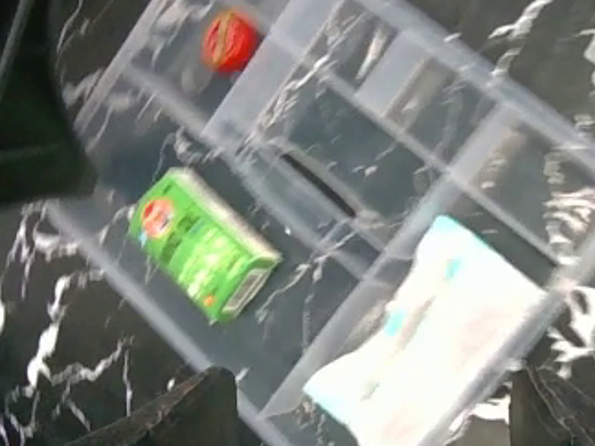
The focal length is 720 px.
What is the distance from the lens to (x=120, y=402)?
33.2 centimetres

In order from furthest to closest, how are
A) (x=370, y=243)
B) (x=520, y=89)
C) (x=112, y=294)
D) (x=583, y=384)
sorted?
(x=112, y=294) → (x=370, y=243) → (x=520, y=89) → (x=583, y=384)

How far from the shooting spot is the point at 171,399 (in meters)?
0.121

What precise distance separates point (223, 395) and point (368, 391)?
14.2 centimetres

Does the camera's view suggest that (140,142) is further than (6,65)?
Yes

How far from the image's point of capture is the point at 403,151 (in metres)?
0.284

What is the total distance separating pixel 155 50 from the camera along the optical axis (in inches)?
13.54

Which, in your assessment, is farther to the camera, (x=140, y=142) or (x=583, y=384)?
(x=140, y=142)

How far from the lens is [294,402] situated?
29.3cm

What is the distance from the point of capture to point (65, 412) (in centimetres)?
34.5

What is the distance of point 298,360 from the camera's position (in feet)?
0.965

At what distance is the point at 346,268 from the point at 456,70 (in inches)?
3.46

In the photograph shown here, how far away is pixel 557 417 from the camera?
0.337 feet

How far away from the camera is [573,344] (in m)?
0.245

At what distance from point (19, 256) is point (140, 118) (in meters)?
0.091

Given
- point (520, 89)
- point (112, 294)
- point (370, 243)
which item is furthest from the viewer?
point (112, 294)

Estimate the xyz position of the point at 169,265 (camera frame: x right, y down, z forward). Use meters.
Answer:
(-0.050, 0.017, 0.300)

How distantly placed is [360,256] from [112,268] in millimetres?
121

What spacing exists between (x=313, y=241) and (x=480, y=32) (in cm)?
10.4

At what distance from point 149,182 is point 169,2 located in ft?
0.264

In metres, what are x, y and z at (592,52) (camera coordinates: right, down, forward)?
(0.106, -0.062, 0.256)

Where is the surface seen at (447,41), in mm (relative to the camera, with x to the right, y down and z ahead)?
(58, -70, 281)
